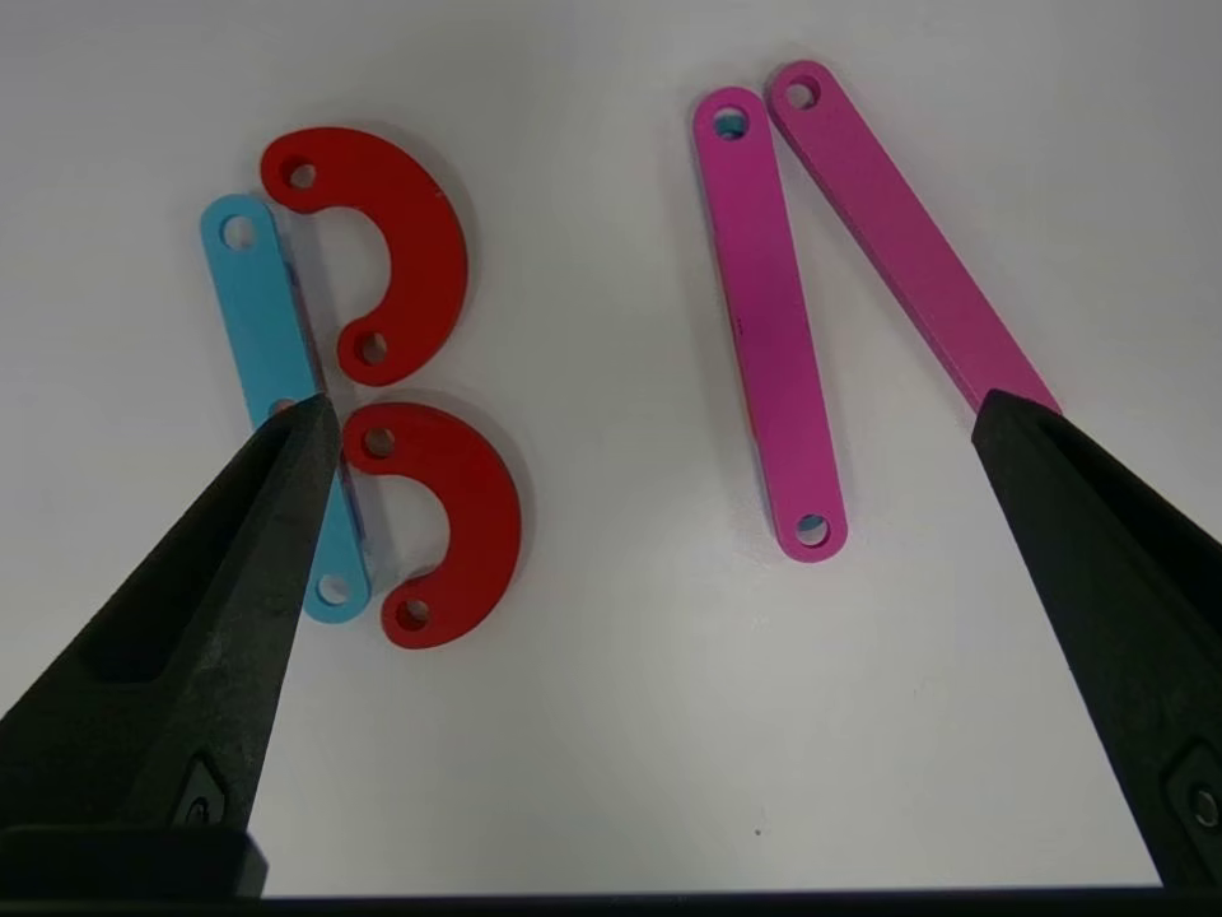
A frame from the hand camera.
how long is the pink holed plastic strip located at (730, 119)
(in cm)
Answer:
around 13.2 cm
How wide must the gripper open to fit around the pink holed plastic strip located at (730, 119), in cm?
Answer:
around 2.1 cm
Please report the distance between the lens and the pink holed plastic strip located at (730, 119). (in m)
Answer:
around 0.224 m
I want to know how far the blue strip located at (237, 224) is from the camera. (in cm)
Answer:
around 22.6 cm
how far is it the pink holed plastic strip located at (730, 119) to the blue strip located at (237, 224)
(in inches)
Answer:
around 5.5 in
